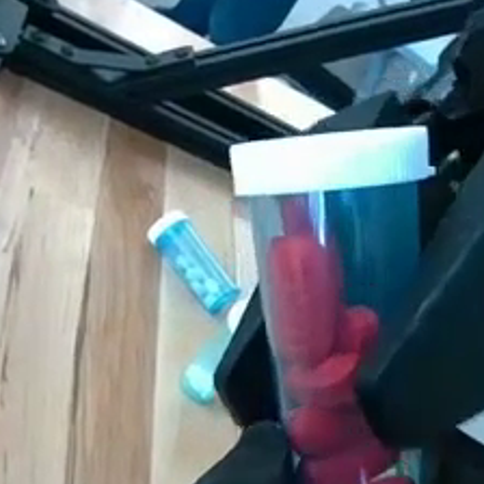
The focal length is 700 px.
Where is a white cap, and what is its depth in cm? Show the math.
Position in the image: (331, 158)
Endpoints: (232, 171), (425, 152)
Apparent span = √((425 − 232)² + (171 − 152)²) = 194 px
Real span ≈ 2.7 cm
Depth = focal length × real span / apparent span = 700 × 2.7 / 194 = 9.7 cm
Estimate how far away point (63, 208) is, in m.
0.403
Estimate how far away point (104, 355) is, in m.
0.358
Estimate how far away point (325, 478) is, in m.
0.098
